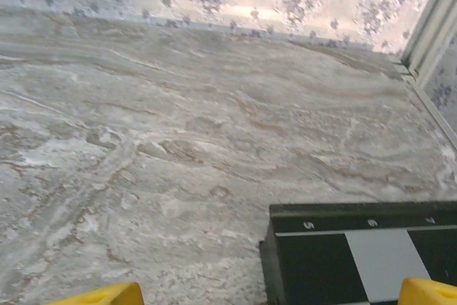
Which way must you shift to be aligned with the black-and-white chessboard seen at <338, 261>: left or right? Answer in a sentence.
Horizontally, the black-and-white chessboard seen at <338, 261> is offset from the gripper to the right.
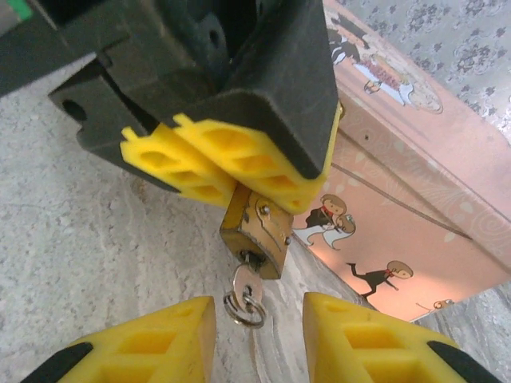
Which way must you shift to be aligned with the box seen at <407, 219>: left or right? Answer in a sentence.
Horizontally, the box seen at <407, 219> is offset from the gripper to the right.
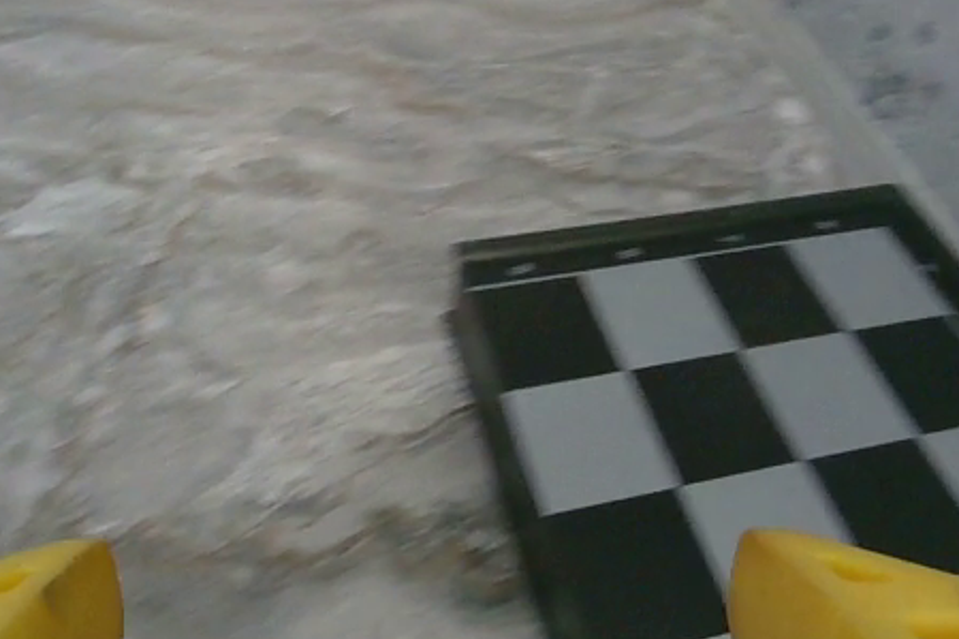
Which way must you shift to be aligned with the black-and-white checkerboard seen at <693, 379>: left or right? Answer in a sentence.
Horizontally, the black-and-white checkerboard seen at <693, 379> is offset from the gripper to the right.
